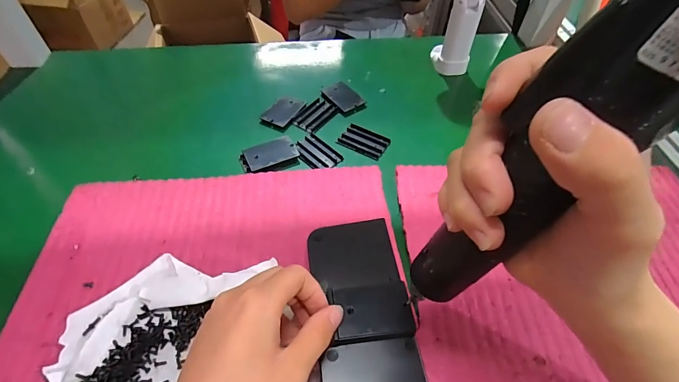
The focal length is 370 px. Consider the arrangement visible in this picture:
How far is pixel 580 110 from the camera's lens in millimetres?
110

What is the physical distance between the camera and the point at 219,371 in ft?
0.616

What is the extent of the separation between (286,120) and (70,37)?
5.939 feet

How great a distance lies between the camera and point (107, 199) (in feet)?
1.185

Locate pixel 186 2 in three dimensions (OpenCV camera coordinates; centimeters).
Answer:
(-42.4, -52.3, 101.6)

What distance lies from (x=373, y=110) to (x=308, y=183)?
141mm

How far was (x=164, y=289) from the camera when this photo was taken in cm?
29.3

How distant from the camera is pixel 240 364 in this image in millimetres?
190

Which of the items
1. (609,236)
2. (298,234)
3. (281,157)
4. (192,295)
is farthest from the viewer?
(281,157)

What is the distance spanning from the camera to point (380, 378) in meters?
0.247

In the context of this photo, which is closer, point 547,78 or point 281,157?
point 547,78

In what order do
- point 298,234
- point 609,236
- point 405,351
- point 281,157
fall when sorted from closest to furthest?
1. point 609,236
2. point 405,351
3. point 298,234
4. point 281,157

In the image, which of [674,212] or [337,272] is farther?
[674,212]

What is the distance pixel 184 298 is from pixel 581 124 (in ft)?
0.934

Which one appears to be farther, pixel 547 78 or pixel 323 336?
pixel 323 336

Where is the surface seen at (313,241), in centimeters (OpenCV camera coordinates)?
(-2.2, 4.3, 31.0)

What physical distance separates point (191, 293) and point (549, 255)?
252 mm

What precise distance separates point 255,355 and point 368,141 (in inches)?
11.08

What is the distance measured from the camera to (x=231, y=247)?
0.330 meters

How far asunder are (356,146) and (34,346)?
33.4cm

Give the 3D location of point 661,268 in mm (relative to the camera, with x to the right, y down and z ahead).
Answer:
(284, 68, 322)

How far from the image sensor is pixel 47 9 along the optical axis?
157.3cm

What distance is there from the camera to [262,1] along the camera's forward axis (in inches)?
62.17
